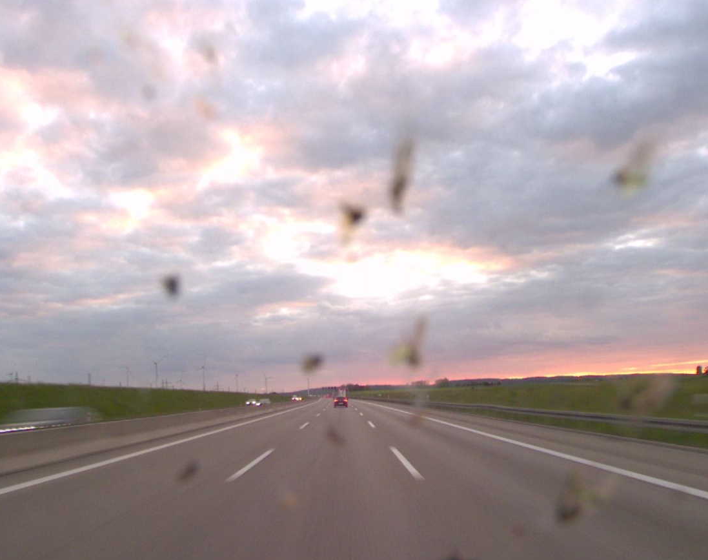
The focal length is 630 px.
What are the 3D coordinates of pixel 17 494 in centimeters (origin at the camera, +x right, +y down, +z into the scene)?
(-556, 346, 974)

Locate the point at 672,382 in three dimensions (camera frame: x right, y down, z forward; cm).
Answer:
(1272, 411, 2500)

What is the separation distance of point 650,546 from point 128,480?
30.3 feet

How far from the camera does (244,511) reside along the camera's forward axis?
26.4ft

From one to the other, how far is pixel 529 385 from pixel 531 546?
38.4 meters

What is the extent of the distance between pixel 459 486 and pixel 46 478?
8.01 m

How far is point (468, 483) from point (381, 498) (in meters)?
2.17

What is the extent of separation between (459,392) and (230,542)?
61263mm

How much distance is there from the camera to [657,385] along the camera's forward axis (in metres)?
25.5

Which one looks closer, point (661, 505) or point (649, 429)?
point (661, 505)

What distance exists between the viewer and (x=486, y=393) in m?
55.0

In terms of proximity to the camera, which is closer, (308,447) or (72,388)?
(308,447)

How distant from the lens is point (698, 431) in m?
15.2

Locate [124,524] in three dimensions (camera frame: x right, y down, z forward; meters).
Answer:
(-2.84, 2.96, 7.29)

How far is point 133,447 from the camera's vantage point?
19.1 metres

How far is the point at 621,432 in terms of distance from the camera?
2054cm

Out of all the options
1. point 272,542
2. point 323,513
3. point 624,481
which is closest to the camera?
point 272,542

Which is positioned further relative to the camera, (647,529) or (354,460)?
(354,460)

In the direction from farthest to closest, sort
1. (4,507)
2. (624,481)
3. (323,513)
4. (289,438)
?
(289,438)
(624,481)
(4,507)
(323,513)

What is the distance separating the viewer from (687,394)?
22.6m

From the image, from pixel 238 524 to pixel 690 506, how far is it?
19.4ft

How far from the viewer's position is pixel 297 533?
21.9ft

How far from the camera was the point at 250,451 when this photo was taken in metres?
17.3
